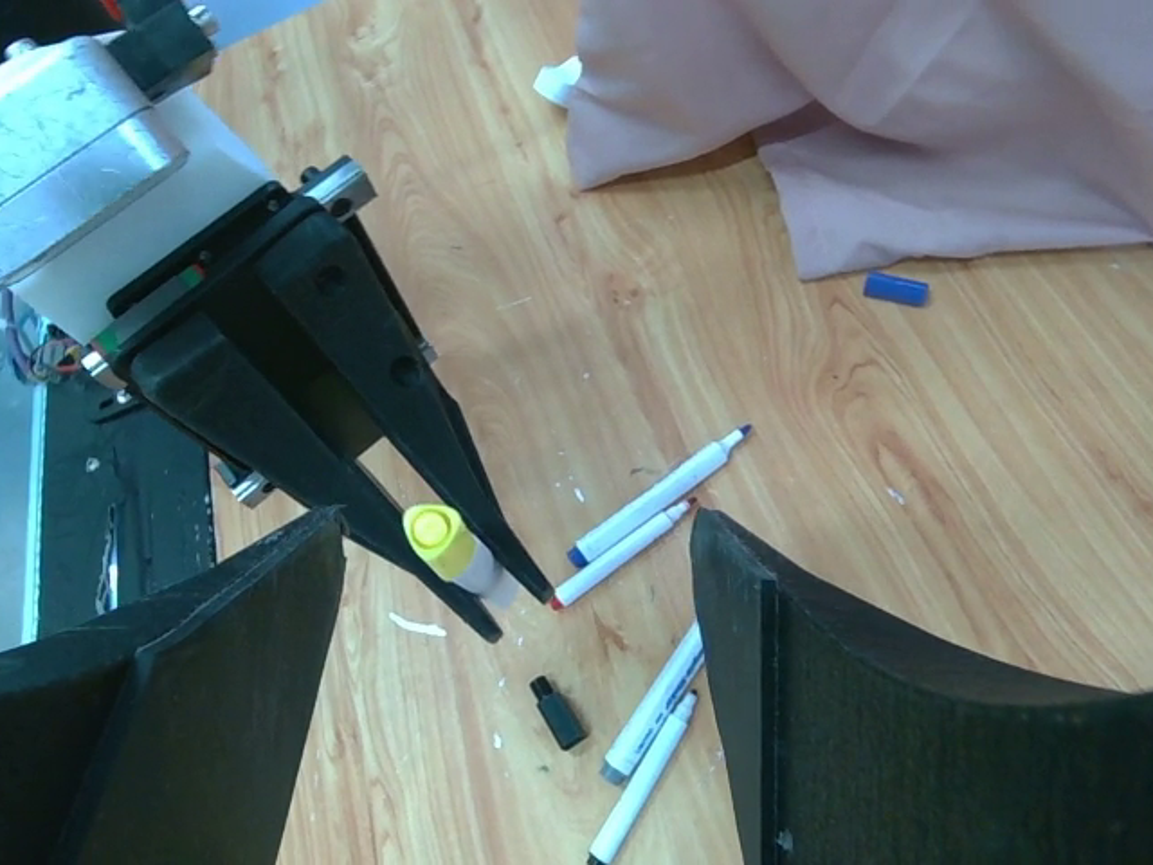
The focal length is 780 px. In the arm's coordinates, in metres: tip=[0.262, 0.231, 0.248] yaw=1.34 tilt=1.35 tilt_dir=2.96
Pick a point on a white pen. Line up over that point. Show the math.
White pen: pixel (708, 458)
Spot straight below the gripper: (641, 701)
Gap right in the image ≈ 0.039 m
Gap up in the image ≈ 0.113 m
Image right, in the arm's axes = (cos(yaw), sin(yaw)) = (cos(1.34), sin(1.34)) = (0.229, 0.973)
Image up, in the arm's axes = (-sin(yaw), cos(yaw)) = (-0.973, 0.229)
Move = gap right × image right + gap up × image up = 0.039 × (0.229, 0.973) + 0.113 × (-0.973, 0.229) = (-0.101, 0.064) m
Target = tip + move = (0.262, 0.231) + (-0.101, 0.064) = (0.161, 0.295) m
Distance to move = √((-0.101)² + 0.064²) = 0.120 m
Already lined up (within 0.02 m)? 0.120 ≥ 0.02, so no
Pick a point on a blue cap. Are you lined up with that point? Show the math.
Blue cap: pixel (894, 289)
Spot straight below the gripper: (641, 701)
Gap right in the image ≈ 0.141 m
Gap up in the image ≈ 0.195 m
Image right, in the arm's axes = (cos(yaw), sin(yaw)) = (cos(1.34), sin(1.34)) = (0.229, 0.973)
Image up, in the arm's axes = (-sin(yaw), cos(yaw)) = (-0.973, 0.229)
Move = gap right × image right + gap up × image up = 0.141 × (0.229, 0.973) + 0.195 × (-0.973, 0.229) = (-0.157, 0.182) m
Target = tip + move = (0.262, 0.231) + (-0.157, 0.182) = (0.105, 0.413) m
Distance to move = √((-0.157)² + 0.182²) = 0.240 m
Lined up (within 0.02 m)? 0.240 ≥ 0.02, so no
